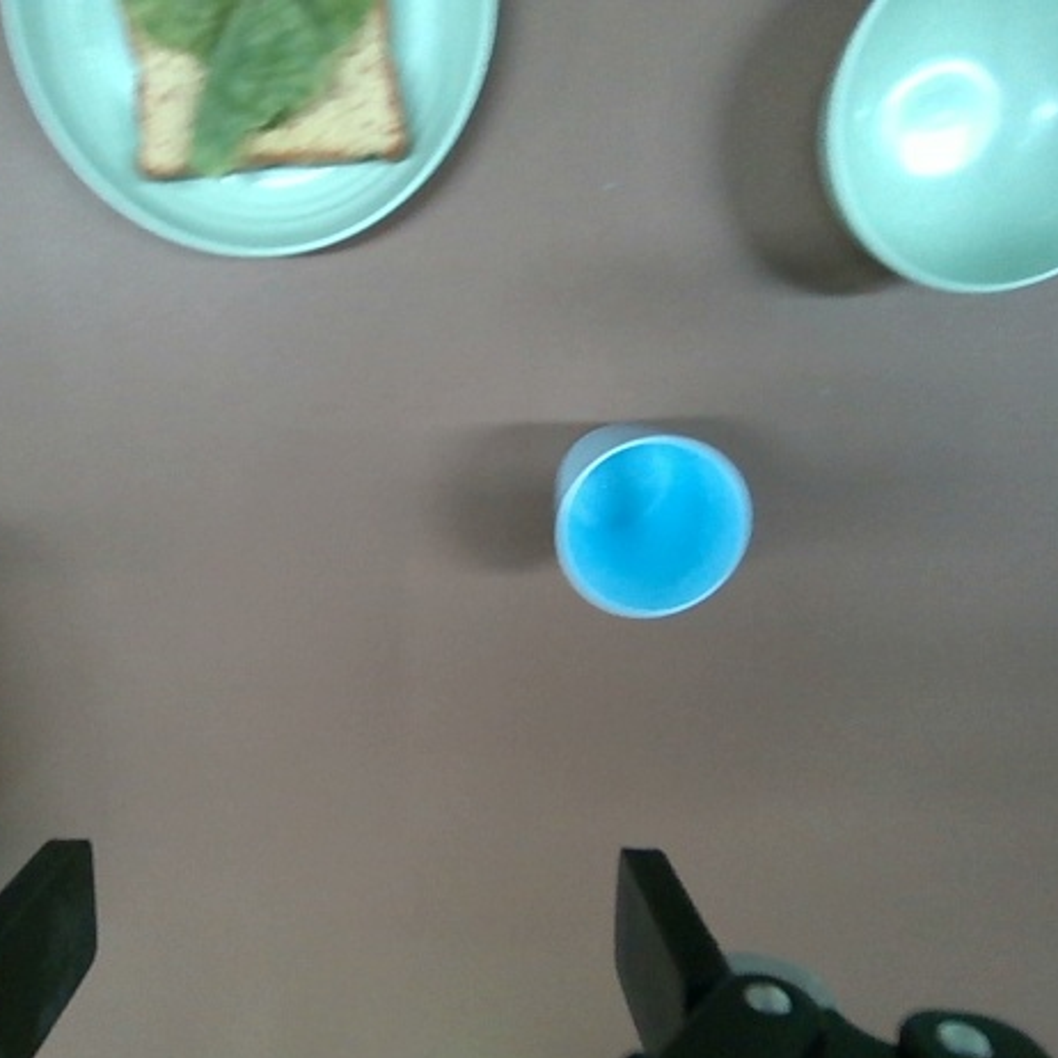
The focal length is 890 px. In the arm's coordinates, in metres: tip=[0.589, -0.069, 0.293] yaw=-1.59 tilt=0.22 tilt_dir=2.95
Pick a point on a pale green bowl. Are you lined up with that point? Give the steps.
Pale green bowl: pixel (983, 115)
Where the gripper would land: (413, 505)
Offset right in the image ≈ 0.246 m
Offset up in the image ≈ 0.172 m
Image right, in the arm's axes = (cos(yaw), sin(yaw)) = (cos(-1.59), sin(-1.59)) = (-0.019, -1.000)
Image up, in the arm's axes = (-sin(yaw), cos(yaw)) = (1.000, -0.019)
Move = offset right · image right + offset up · image up = 0.246 · (-0.019, -1.000) + 0.172 · (1.000, -0.019) = (0.167, -0.249) m
Goal = tip + move = (0.589, -0.069) + (0.167, -0.249) = (0.756, -0.318) m
Length of the move = √(0.167² + (-0.249)²) = 0.300 m
Lined up (within 0.02 m)? 0.300 ≥ 0.02, so no
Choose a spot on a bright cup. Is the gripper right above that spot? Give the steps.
Bright cup: pixel (651, 532)
Where the gripper would land: (413, 505)
Offset right in the image ≈ 0.117 m
Offset up in the image ≈ -0.011 m
Image right, in the arm's axes = (cos(yaw), sin(yaw)) = (cos(-1.59), sin(-1.59)) = (-0.019, -1.000)
Image up, in the arm's axes = (-sin(yaw), cos(yaw)) = (1.000, -0.019)
Move = offset right · image right + offset up · image up = 0.117 · (-0.019, -1.000) + (-0.011) · (1.000, -0.019) = (-0.013, -0.117) m
Goal = tip + move = (0.589, -0.069) + (-0.013, -0.117) = (0.576, -0.186) m
Length of the move = √((-0.013)² + (-0.117)²) = 0.118 m
Lined up (within 0.02 m)? 0.118 ≥ 0.02, so no
